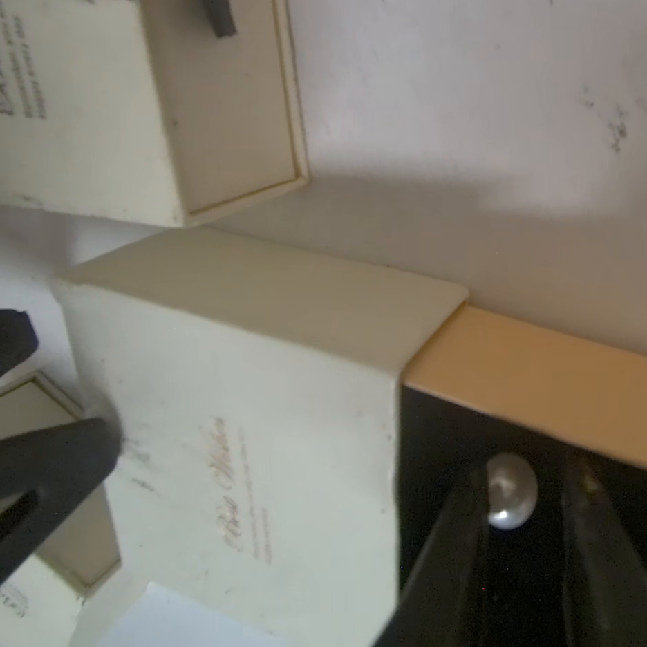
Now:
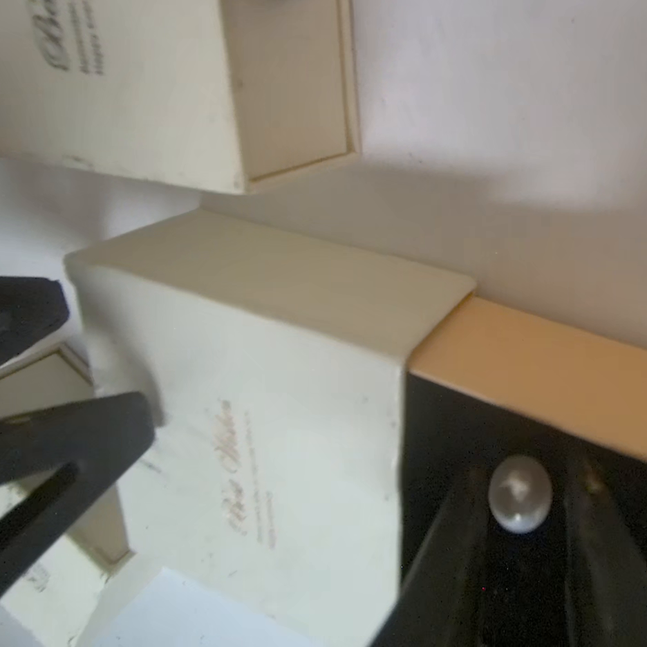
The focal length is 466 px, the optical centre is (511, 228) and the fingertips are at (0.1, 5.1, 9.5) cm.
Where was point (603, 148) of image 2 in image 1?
[537, 166]
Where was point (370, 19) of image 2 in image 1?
[309, 51]
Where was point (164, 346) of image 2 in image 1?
[155, 366]
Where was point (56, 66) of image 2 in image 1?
[1, 111]
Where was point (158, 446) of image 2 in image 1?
[147, 465]
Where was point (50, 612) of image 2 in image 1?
[32, 635]
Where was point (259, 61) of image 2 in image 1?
[193, 101]
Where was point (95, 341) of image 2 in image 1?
[84, 362]
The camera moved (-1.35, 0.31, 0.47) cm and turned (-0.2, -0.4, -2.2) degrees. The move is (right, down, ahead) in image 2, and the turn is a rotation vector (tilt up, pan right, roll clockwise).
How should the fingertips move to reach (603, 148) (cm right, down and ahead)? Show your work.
Same point in image 1: (537, 166)
Lens distortion: small
Corrected for the turn = (537, 166) rotated by (0.2, 0.4, 2.2) degrees = (543, 165)
Parallax in x = 543 − 603 = -60 px
Pixels from centre = 543 − 511 = 32 px
Depth = (focal length × move right − pixels from centre × move ahead) ÷ parallax = (466 × (-1.35) − 32 × 0.47) ÷ (-60) = (-629.1 − 15.04) ÷ (-60) = -644.14 ÷ (-60) = 10.7 cm
Right of the camera = (x − centre x) × depth ÷ focal length = (603 − 511) × 10.7 ÷ 466 = 2.1 cm
Down from the camera = (y − centre y) × depth ÷ focal length = (148 − 228) × 10.7 ÷ 466 = -1.8 cm
Offset = (right, down, depth) − fingertips = (2.1, -1.8, 10.7) − (0.1, 5.1, 9.5) = (2.0, -6.9, 1.2) cm
If I closed now, would that point be between the fingertips? no
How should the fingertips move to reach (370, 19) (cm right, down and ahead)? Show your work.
Same point in image 1: (309, 51)
Lens distortion: small
Corrected for the turn = (309, 51) rotated by (0.2, 0.4, 2.2) degrees = (320, 42)
Parallax in x = 320 − 370 = -50 px
Pixels from centre = 320 − 511 = -191 px
Depth = (focal length × move right − pixels from centre × move ahead) ÷ parallax = (466 × (-1.35) − (-191) × 0.47) ÷ (-50) = (-629.1 − (-89.77)) ÷ (-50) = -539.33 ÷ (-50) = 10.8 cm
Right of the camera ≈ -3.3 cm
Down from the camera ≈ -4.5 cm
Offset = (right, down, depth) − fingertips = (-3.3, -4.5, 10.8) − (0.1, 5.1, 9.5) = (-3.4, -9.6, 1.3) cm
If I closed now, would that point be between the fingertips? no
